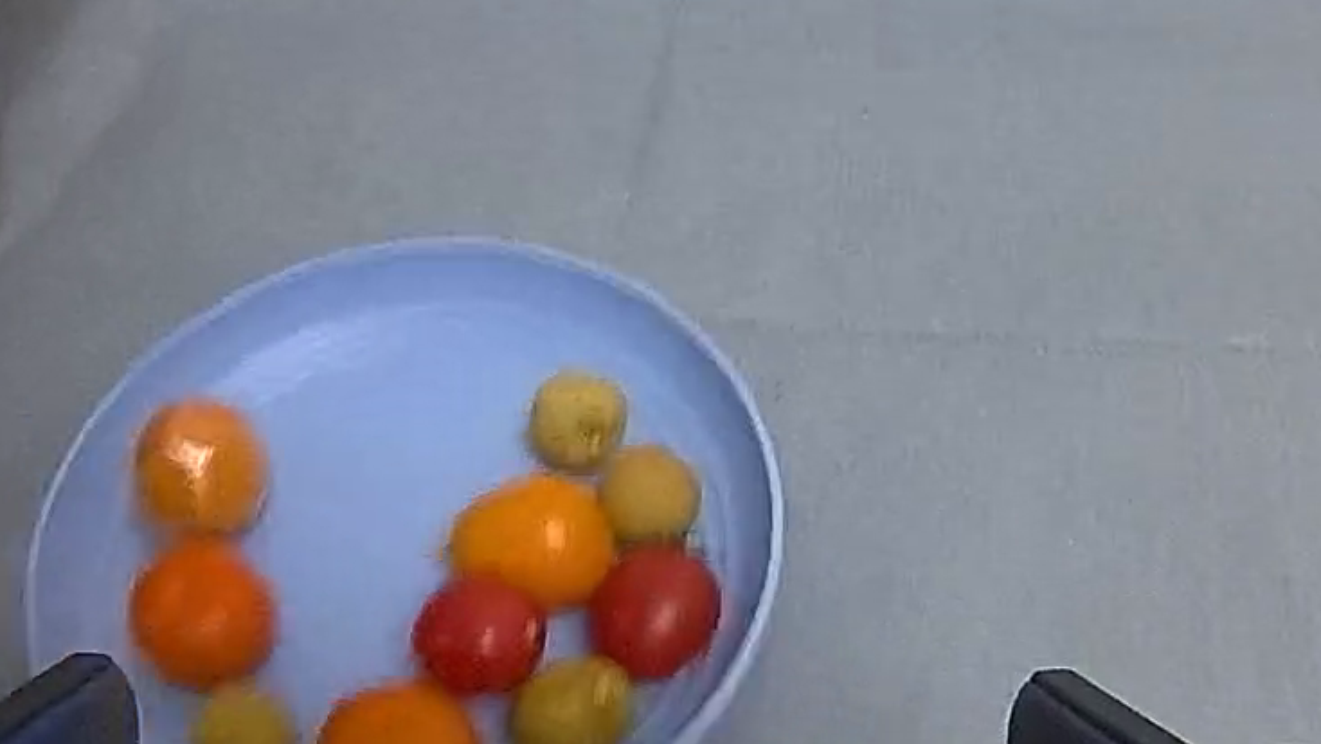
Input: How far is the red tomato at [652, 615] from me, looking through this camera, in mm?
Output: roughly 307 mm
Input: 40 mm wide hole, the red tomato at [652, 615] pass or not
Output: yes
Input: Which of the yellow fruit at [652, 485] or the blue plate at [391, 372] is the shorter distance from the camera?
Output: the yellow fruit
